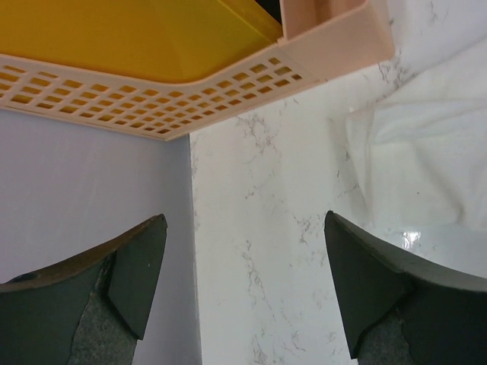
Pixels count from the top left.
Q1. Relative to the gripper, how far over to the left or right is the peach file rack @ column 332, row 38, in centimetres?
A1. right: 6.7

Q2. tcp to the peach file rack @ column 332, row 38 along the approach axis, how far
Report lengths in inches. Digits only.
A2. 5.9

